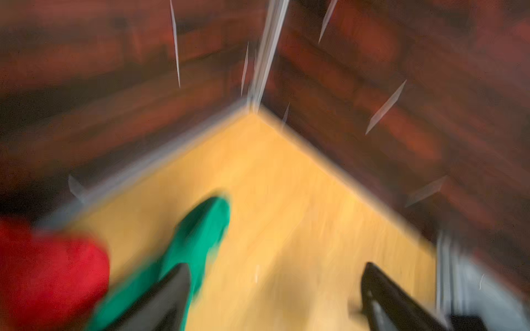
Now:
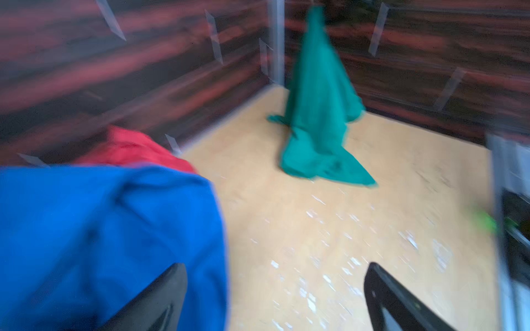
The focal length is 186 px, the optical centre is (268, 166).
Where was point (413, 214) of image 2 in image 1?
out of view
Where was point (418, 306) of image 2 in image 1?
on the gripper
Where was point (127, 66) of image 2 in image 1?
out of view
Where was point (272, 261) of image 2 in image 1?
out of view
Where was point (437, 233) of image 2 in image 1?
out of view
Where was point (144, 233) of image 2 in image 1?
out of view
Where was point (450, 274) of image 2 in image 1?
out of view
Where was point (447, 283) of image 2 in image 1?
out of view
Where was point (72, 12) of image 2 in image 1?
out of view
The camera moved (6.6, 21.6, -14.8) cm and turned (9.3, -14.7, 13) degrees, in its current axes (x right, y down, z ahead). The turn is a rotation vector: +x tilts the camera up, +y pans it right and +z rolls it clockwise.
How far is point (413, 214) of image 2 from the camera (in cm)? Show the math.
In image 1: out of view, so can't triangulate
Estimated depth ≈ 37.0 cm
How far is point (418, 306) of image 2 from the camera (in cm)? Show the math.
In image 1: it moves with the camera, so can't triangulate
Estimated depth ≈ 6.6 cm
